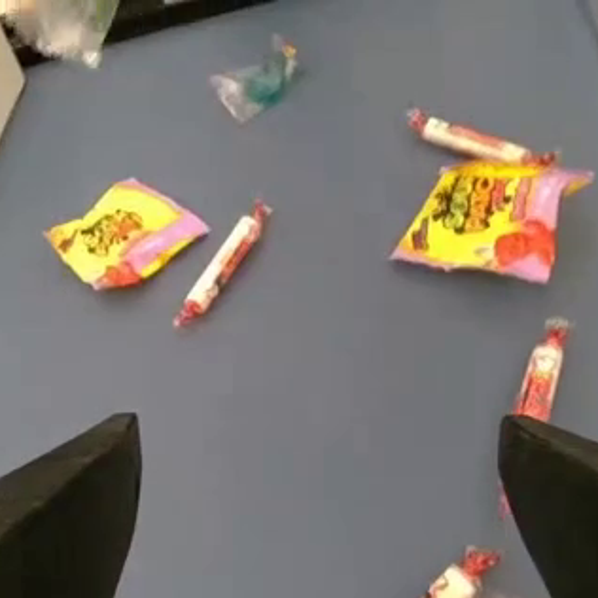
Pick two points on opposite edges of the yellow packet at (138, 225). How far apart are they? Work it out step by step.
Real size: about 7.2 cm
Opposite edges: (74, 270), (173, 202)
Size in pixels = sqrt((173 - 74)^2 + (270 - 202)^2) = 120 px
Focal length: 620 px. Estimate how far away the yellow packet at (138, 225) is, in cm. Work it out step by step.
Distance from the camera = focal length * real size / size in pixels = 620 * 7.2 / 120 = 37.2 cm
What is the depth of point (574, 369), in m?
0.26
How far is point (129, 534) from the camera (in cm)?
9.9
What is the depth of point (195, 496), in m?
0.27
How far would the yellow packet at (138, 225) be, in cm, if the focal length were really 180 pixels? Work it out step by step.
Distance from the camera = focal length * real size / size in pixels = 180 * 7.2 / 120 = 10.8 cm
